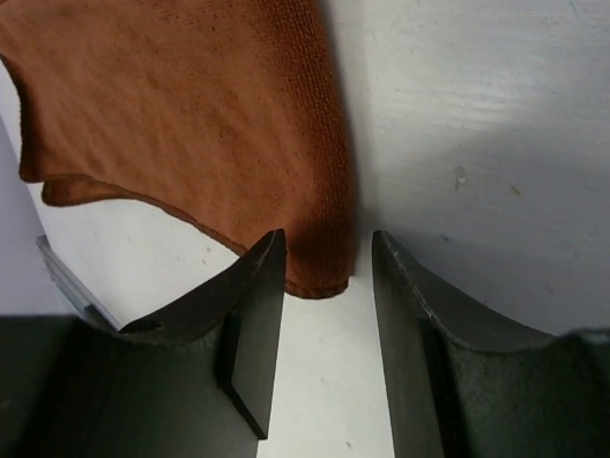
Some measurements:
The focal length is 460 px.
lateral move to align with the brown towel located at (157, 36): 69 mm left.
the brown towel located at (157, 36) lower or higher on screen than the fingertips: Higher.
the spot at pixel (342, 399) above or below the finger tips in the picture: Below.
